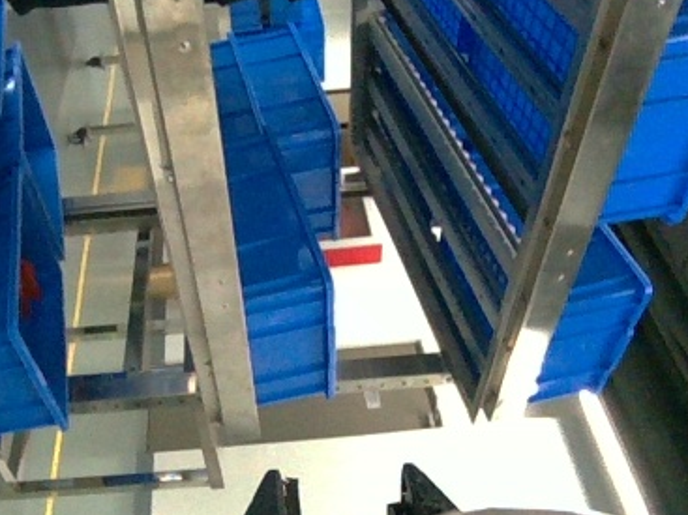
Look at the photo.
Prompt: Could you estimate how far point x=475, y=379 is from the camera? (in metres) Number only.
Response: 1.614

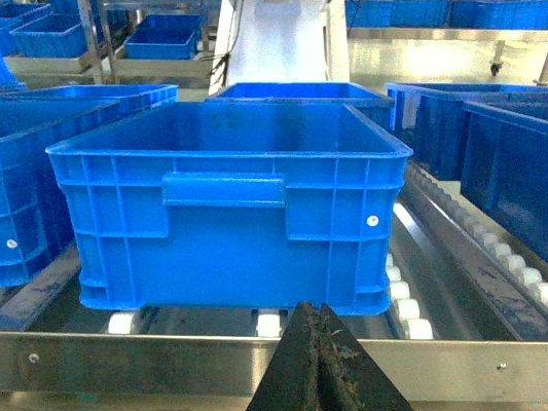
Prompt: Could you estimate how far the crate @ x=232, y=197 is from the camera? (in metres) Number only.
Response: 0.346

